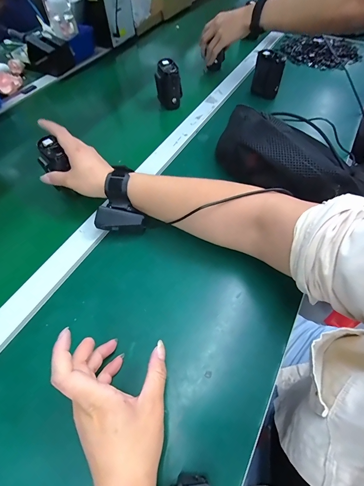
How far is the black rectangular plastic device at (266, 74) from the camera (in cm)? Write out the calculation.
Edge pixels: (272, 50), (262, 98)
True span ≈ 11.6 cm
Span in pixels = √((272 - 262)² + (98 - 50)²) = 49 px
Focal length ≈ 260 px
Distance = focal length · true span / span in pixels = 260 · 11.6 / 49 = 61.6 cm
